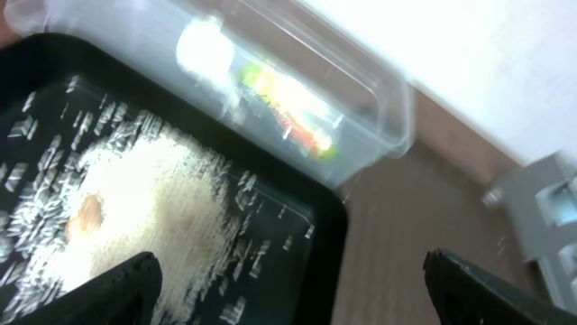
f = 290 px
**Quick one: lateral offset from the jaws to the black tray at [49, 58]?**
Approximately 7.1 inches to the left.

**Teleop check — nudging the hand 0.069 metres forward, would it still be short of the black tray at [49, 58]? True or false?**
true

